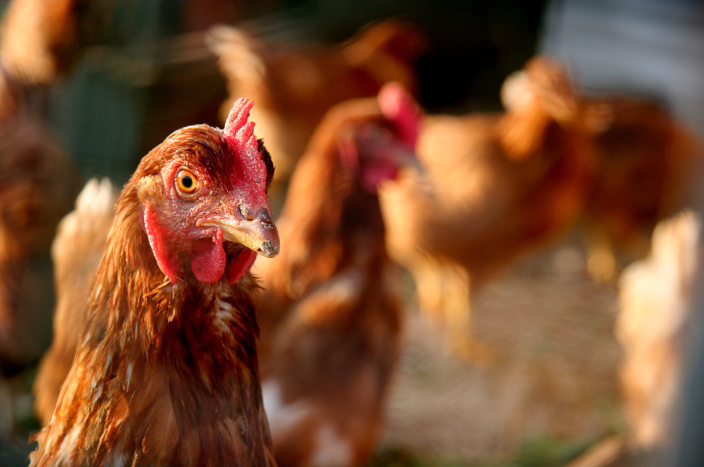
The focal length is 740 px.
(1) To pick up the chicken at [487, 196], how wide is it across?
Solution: 174 millimetres
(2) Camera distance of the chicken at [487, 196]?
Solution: 783 millimetres
